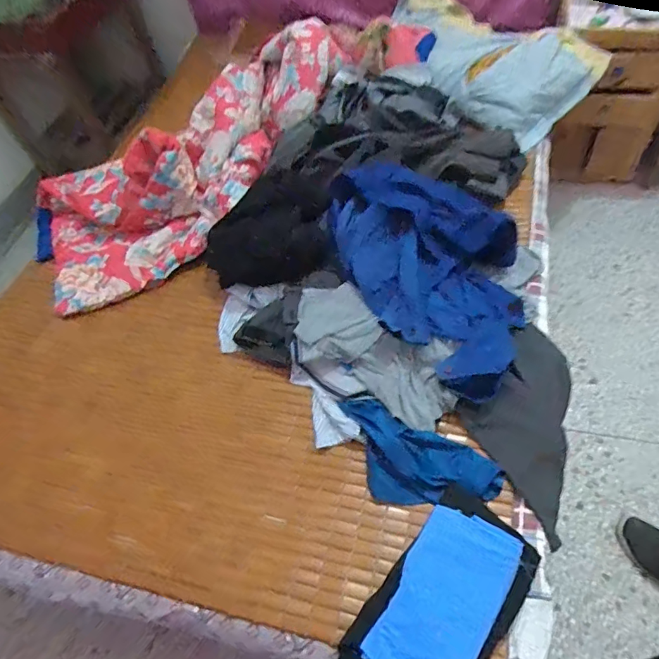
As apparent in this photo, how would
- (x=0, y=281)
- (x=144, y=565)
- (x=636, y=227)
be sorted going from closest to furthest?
(x=144, y=565) → (x=636, y=227) → (x=0, y=281)

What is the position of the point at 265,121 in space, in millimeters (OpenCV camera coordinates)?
(-183, -598, 1351)

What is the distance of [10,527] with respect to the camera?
100.5 centimetres

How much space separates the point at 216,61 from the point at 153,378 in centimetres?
155.4

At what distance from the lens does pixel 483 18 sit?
171.9cm

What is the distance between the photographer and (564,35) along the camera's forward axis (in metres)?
1.385

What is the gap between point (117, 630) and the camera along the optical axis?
1159 millimetres

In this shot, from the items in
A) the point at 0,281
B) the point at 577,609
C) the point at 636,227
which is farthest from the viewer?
the point at 0,281

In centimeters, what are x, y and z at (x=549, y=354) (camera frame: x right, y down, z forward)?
(44.2, 5.0, 91.0)

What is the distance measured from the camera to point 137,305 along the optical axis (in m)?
1.167

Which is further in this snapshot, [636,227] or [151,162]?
[636,227]

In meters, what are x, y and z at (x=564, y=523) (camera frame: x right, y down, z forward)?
(0.590, 0.485, 1.126)

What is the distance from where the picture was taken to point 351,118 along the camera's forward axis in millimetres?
1261

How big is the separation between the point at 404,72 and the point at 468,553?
123.9 centimetres

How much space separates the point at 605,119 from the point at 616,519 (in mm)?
1348

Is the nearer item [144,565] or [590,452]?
[144,565]

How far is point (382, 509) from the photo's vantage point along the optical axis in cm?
79.9

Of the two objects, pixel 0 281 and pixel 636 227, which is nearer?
pixel 636 227

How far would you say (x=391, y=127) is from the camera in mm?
1112

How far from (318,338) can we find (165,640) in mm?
827

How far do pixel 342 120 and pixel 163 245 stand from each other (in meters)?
0.578

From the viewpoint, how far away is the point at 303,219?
109.3cm

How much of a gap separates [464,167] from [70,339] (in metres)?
1.020
